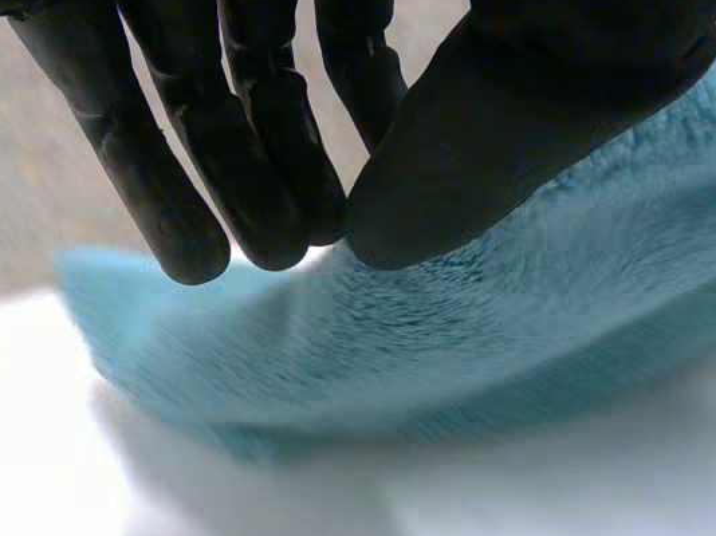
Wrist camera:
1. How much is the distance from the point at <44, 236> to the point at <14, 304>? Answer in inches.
Approximately 3.9 inches.
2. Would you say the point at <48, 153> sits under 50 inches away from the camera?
Yes.
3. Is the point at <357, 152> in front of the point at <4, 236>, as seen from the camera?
No.
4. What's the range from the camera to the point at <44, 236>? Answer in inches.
Approximately 25.5 inches.
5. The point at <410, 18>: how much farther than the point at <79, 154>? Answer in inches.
Approximately 4.0 inches.
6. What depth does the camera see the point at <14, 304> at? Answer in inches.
Approximately 25.6 inches.
